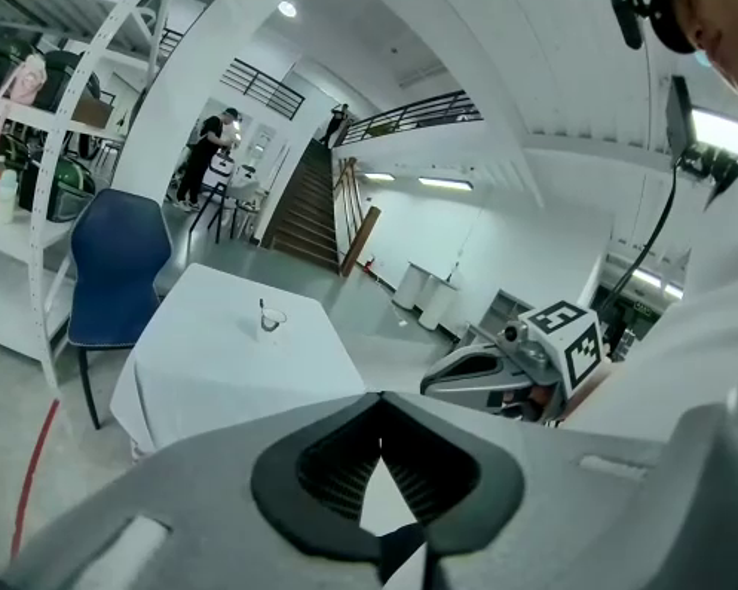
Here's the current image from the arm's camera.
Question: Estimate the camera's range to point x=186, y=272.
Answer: approximately 0.75 m

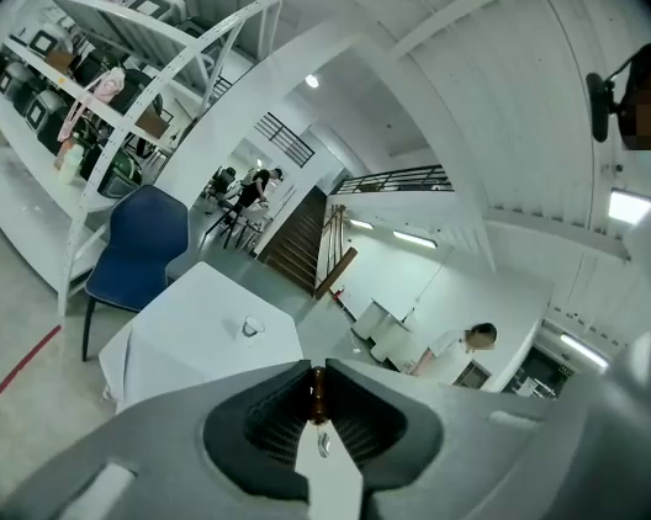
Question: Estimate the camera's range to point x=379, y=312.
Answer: approximately 3.47 m

